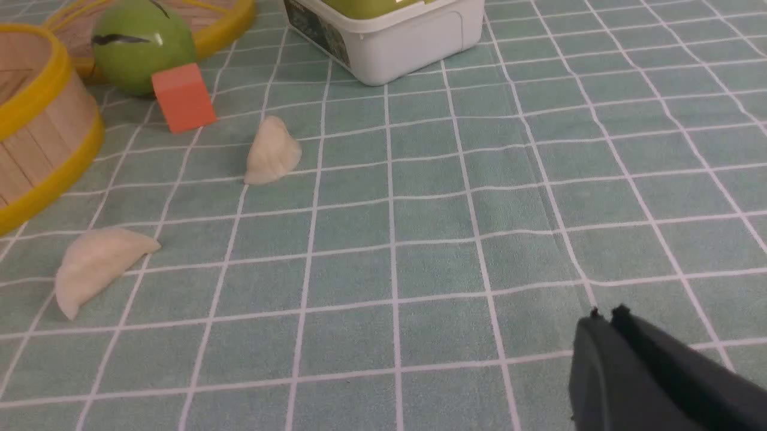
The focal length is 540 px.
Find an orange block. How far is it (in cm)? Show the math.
Location: (177, 82)
Edges: (173, 68), (193, 128)
Size in pixels = √((193 - 173)² + (128 - 68)²) = 63 px
Real size ≈ 4.6 cm
Depth = focal length · real size / size in pixels = 540 · 4.6 / 63 = 39.4 cm
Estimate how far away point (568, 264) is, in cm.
27.7
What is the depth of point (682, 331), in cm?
24.1
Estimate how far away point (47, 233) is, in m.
0.350
